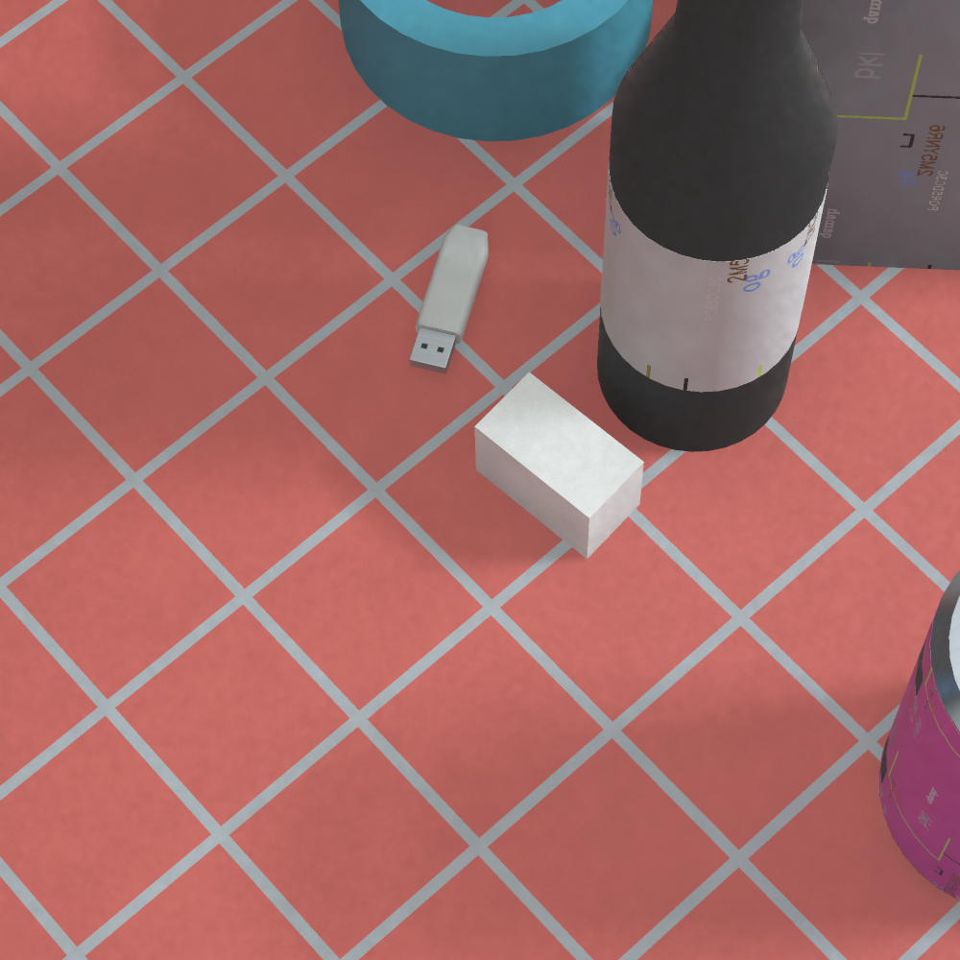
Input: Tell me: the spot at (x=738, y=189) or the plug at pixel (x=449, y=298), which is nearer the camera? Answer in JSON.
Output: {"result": "spot at (x=738, y=189)"}
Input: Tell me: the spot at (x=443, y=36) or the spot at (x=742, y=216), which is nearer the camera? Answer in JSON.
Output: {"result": "spot at (x=742, y=216)"}
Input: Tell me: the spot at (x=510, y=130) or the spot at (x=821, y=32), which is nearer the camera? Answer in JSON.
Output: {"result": "spot at (x=821, y=32)"}
